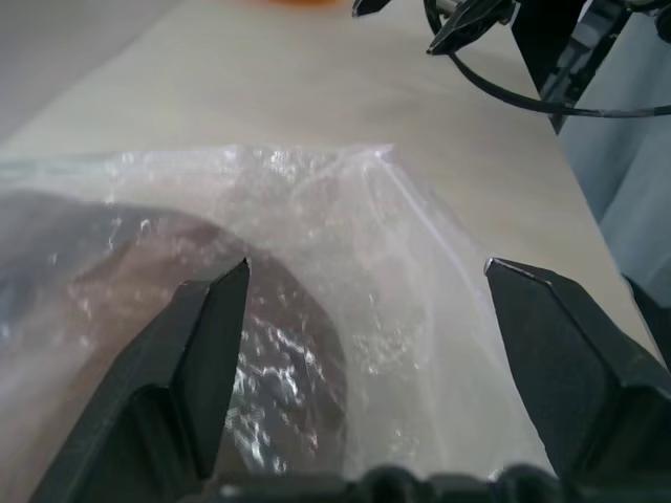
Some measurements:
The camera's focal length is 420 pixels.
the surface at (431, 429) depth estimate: 146 mm
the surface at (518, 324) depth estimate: 88 mm
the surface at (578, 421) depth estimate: 68 mm
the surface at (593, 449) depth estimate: 66 mm
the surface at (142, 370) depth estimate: 62 mm
